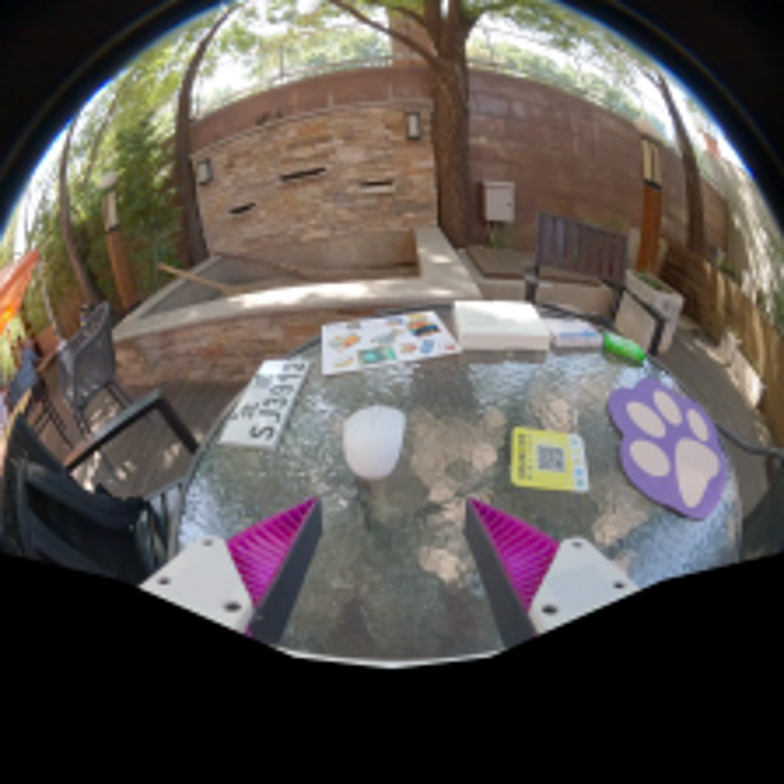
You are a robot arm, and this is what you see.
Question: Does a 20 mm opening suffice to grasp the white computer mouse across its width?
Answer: no

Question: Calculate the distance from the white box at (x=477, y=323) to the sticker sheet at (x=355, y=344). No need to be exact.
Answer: ~200 mm

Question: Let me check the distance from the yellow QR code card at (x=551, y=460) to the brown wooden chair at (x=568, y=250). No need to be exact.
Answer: ~1276 mm

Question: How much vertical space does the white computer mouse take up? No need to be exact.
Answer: ~32 mm

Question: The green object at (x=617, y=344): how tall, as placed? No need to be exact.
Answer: ~23 mm

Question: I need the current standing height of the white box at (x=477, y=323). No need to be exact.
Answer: ~31 mm

